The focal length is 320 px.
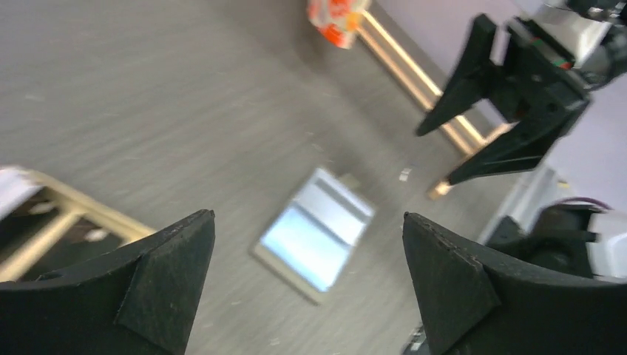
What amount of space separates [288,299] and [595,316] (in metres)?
0.334

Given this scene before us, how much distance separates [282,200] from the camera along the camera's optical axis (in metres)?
0.406

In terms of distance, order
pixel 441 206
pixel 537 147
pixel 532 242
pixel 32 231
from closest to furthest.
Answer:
pixel 537 147
pixel 32 231
pixel 532 242
pixel 441 206

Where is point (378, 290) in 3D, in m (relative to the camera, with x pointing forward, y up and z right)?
(0.402, -0.139, 0.083)

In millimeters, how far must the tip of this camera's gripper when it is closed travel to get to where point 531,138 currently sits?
195

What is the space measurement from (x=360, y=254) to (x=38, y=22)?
0.493 meters

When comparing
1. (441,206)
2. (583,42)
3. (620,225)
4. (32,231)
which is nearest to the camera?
(583,42)

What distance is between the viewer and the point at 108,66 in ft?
1.299

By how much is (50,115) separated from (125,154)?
0.088 m

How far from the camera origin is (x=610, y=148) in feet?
1.854

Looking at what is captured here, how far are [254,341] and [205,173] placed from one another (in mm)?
195

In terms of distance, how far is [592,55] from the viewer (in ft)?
0.761

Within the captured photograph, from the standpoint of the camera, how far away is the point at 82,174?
334mm

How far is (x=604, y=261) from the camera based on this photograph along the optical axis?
1.098 ft

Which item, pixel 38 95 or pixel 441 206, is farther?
pixel 441 206

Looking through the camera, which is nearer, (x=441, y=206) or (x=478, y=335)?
(x=478, y=335)

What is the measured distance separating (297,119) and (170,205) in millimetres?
214

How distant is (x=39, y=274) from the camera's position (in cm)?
28.2

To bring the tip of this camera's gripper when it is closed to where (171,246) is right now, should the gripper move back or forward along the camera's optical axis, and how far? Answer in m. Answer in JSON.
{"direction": "back", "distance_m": 0.046}

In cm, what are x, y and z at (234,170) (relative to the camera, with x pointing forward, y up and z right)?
(39.9, 1.2, -9.8)

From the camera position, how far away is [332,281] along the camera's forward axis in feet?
1.217

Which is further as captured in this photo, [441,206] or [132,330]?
[441,206]

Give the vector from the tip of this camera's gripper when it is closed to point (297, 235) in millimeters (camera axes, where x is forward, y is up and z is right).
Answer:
(231, -49, -16)

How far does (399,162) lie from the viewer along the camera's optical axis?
0.507 m

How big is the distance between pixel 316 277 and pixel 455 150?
359mm

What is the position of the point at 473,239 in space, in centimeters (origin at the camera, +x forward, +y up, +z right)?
(49.5, -9.4, 24.9)

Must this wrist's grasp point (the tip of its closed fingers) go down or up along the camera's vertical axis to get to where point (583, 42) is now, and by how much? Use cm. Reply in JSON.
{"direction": "up", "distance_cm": 10.9}
